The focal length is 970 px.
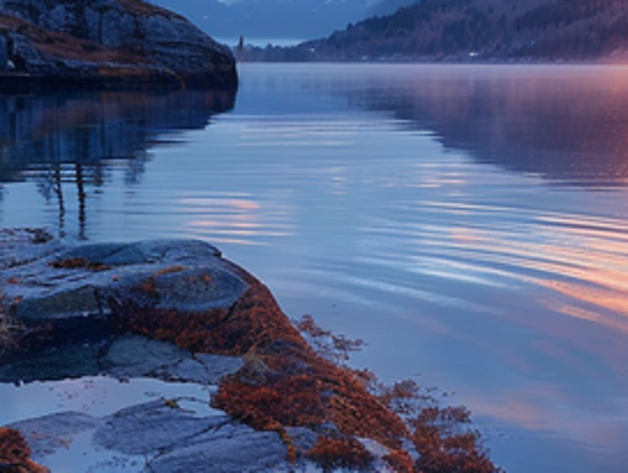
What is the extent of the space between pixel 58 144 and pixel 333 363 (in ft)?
81.1

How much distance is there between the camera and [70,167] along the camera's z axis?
2778 cm

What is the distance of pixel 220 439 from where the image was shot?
796 cm

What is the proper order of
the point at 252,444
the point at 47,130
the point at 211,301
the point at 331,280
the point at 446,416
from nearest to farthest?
the point at 252,444 → the point at 446,416 → the point at 211,301 → the point at 331,280 → the point at 47,130

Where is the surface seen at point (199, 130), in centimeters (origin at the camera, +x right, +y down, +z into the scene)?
(-479, -448, 4190)

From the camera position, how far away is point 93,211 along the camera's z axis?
68.8 feet

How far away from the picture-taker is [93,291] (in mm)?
11177

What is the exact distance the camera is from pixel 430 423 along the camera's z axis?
30.0ft

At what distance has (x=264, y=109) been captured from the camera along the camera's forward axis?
192ft

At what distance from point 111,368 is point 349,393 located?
2529 mm

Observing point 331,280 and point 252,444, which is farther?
point 331,280

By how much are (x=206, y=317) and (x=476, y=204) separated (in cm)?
1203

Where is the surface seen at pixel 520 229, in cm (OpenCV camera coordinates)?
(402, -13, 1854)

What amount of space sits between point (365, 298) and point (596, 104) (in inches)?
2046

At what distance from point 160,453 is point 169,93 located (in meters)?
61.4

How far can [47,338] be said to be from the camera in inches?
420

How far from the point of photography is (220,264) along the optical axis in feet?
39.3

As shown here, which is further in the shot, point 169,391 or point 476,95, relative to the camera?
point 476,95

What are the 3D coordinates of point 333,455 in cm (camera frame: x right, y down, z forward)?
(16, 176, 767)

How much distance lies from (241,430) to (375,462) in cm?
120

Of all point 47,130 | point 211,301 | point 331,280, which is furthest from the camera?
point 47,130

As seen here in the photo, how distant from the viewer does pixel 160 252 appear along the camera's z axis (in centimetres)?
1241

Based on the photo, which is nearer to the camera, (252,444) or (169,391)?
(252,444)
